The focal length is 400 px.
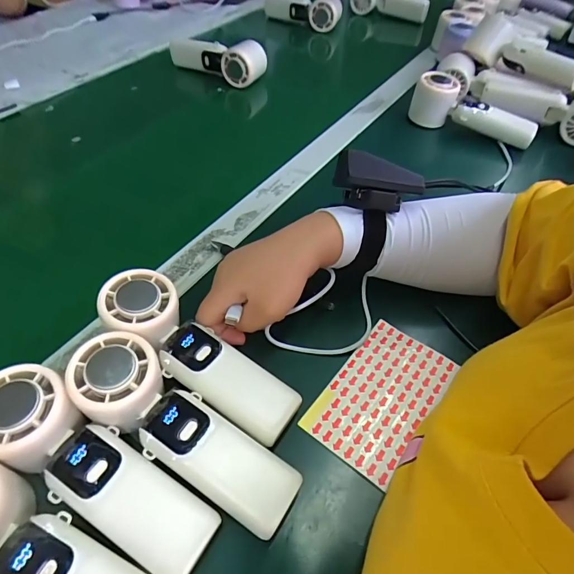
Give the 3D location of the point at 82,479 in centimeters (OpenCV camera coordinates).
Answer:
(-11.9, 11.2, 23.3)

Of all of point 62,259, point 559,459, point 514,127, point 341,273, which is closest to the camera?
point 559,459

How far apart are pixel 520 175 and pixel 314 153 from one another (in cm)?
27.6

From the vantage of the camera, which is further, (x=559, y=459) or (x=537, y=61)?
(x=537, y=61)

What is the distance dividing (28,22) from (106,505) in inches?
40.29

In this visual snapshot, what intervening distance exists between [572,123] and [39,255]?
1.14 m

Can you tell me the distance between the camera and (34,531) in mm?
214

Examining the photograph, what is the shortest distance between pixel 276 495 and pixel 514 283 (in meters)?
0.23

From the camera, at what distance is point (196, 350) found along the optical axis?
0.29m

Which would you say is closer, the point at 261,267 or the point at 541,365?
the point at 541,365

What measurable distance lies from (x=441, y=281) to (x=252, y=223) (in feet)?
0.66

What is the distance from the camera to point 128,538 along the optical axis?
22.8 centimetres

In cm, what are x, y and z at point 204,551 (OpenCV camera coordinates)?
(-4.8, 15.4, 23.3)

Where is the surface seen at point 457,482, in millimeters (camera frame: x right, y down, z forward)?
(83, 95, 195)

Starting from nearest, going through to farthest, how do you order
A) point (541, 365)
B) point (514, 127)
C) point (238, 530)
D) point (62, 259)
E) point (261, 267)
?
point (541, 365)
point (238, 530)
point (261, 267)
point (514, 127)
point (62, 259)

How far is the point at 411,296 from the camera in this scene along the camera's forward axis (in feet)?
1.21

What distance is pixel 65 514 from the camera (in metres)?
0.23

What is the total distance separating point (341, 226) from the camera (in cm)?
31.1

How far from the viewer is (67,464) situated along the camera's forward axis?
0.777 ft

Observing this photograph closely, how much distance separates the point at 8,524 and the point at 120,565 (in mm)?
67

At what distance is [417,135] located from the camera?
574mm

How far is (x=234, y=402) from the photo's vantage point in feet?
0.91

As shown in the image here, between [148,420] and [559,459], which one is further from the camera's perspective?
[148,420]
